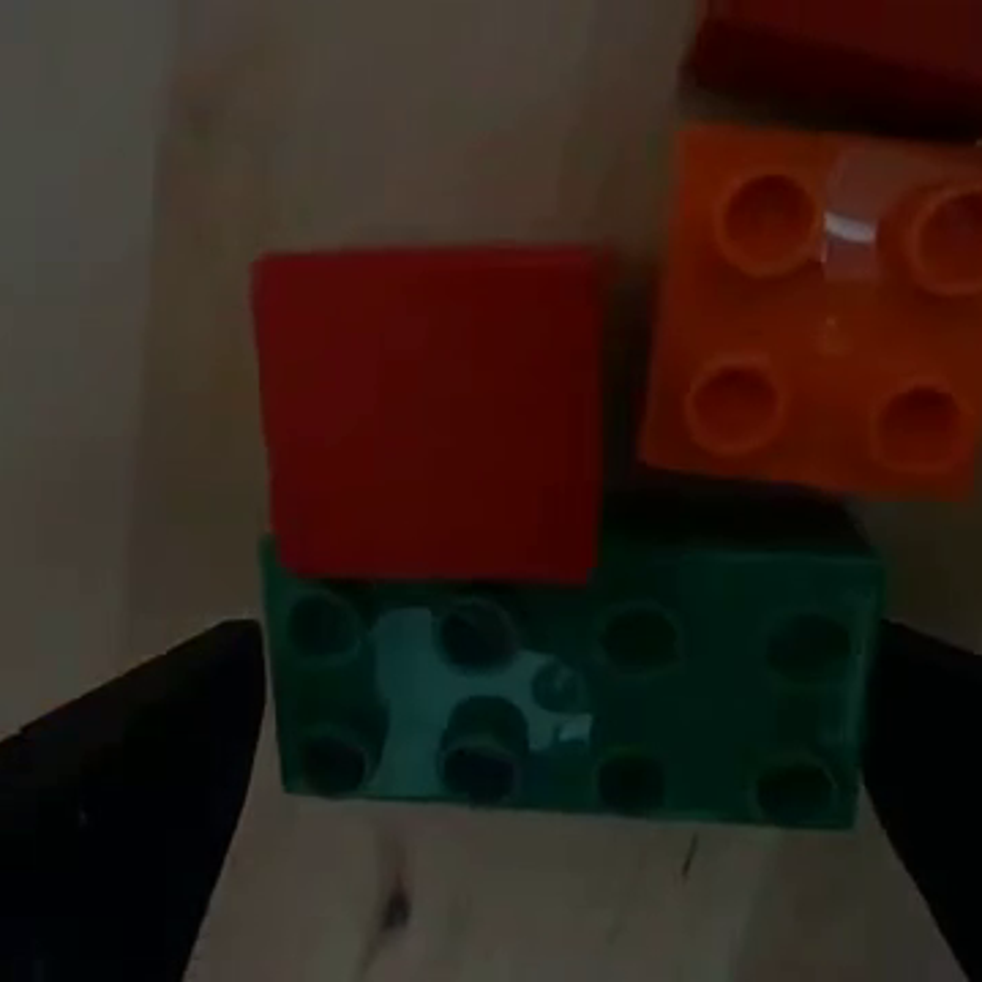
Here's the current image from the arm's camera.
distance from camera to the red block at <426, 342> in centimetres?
7.4
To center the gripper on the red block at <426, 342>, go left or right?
left
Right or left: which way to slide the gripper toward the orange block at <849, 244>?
right
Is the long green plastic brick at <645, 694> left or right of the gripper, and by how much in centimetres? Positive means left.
-0.7
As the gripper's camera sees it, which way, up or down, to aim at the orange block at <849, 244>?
up
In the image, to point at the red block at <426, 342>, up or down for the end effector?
up
